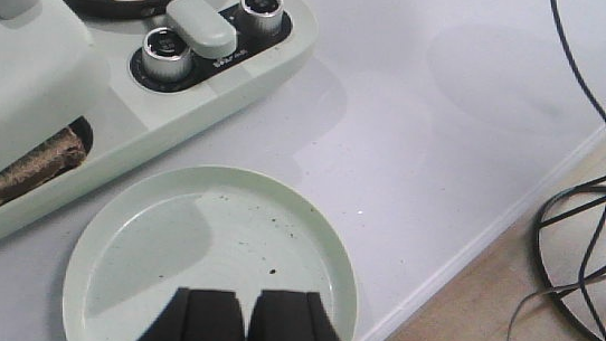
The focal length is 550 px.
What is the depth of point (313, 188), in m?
0.42
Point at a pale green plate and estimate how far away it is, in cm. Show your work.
Pixel: (197, 227)
Edges: (65, 283), (342, 246)
Size in pixels = √((342 − 65)² + (283 − 246)²) = 279 px
Physical size ≈ 18.2 cm
Distance from the camera = focal length × physical size ÷ size in pixels = 550 × 18.2 ÷ 279 = 35.9 cm
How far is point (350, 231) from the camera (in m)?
0.40
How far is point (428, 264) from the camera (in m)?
0.40
